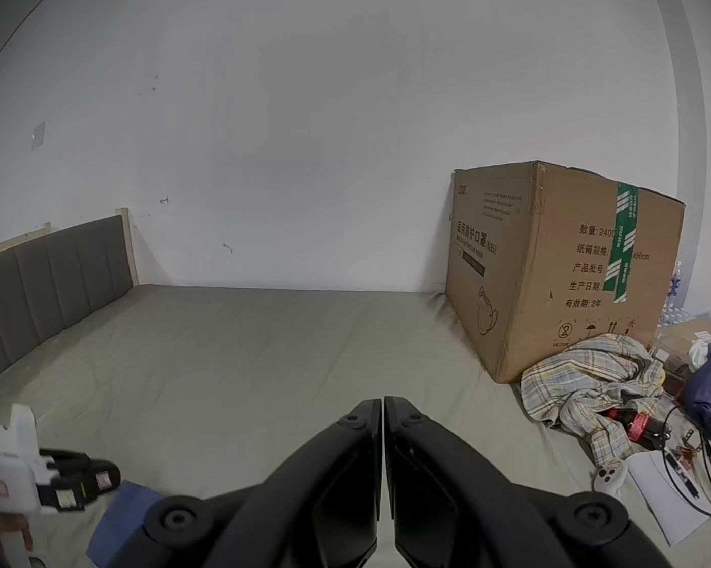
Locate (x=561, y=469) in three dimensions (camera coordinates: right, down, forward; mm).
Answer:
(341, 327, 341)

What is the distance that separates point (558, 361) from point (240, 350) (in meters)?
0.789

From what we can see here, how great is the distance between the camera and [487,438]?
445 millimetres

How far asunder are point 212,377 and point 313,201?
74.0 centimetres

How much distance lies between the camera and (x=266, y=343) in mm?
778

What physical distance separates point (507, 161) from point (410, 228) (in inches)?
19.40

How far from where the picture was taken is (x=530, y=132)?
92.1 cm

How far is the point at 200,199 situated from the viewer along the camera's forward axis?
1.111 m

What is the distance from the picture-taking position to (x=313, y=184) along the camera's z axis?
3.506ft

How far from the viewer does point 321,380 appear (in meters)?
0.633

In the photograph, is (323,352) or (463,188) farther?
(463,188)

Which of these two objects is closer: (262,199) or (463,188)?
(463,188)

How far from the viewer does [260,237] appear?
1.148m

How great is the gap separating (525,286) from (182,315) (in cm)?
105.7

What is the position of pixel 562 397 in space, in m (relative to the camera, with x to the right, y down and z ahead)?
(0.408, 0.236, 0.450)

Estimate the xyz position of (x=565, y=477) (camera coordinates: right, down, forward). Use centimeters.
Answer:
(33.9, 33.4, 32.4)

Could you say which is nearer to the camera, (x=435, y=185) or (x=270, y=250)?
(x=435, y=185)

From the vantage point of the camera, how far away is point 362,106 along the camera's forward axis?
95.5cm

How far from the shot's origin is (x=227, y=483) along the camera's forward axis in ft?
1.194

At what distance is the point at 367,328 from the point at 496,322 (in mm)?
384

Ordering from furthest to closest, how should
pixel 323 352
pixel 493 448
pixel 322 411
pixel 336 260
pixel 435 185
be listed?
pixel 336 260
pixel 435 185
pixel 323 352
pixel 322 411
pixel 493 448

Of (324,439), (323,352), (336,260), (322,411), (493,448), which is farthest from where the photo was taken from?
(336,260)

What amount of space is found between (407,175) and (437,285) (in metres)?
0.469
